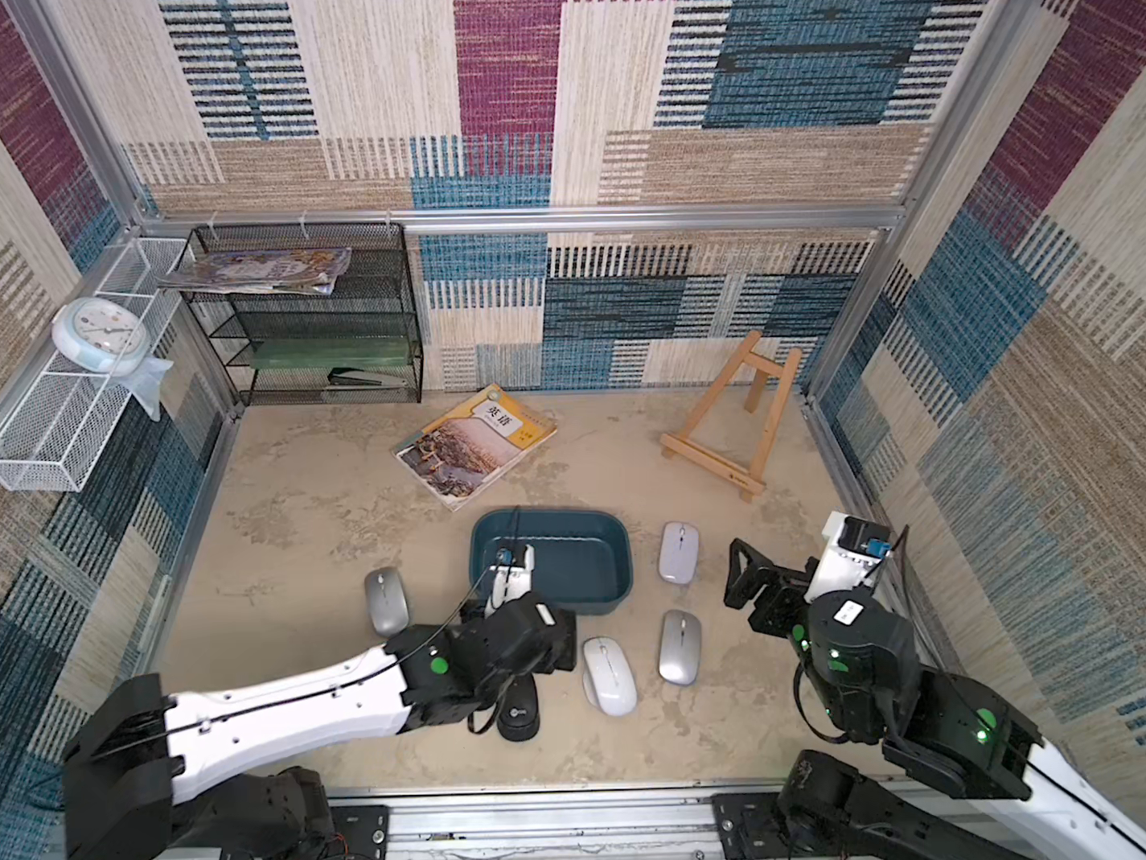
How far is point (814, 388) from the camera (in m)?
1.236
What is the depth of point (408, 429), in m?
1.173
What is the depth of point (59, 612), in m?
0.783
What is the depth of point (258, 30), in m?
0.756
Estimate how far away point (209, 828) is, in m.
0.508
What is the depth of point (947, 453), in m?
0.909
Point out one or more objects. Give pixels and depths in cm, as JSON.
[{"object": "white round clock", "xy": [109, 338], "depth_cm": 76.6}, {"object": "black stapler on shelf", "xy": [339, 376], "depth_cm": 110.8}, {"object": "magazine on shelf top", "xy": [310, 270], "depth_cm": 88.7}, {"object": "black wire mesh shelf", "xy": [357, 343], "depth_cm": 113.8}, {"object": "small wooden easel", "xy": [698, 456], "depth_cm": 106.5}]
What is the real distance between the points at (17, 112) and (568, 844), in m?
1.103
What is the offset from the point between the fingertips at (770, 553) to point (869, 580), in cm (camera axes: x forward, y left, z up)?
-13.5, -3.0, -0.2
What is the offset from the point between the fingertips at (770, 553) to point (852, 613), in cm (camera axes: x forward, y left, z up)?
-19.9, 2.3, -1.5
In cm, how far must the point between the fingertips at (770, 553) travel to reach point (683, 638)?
25.5
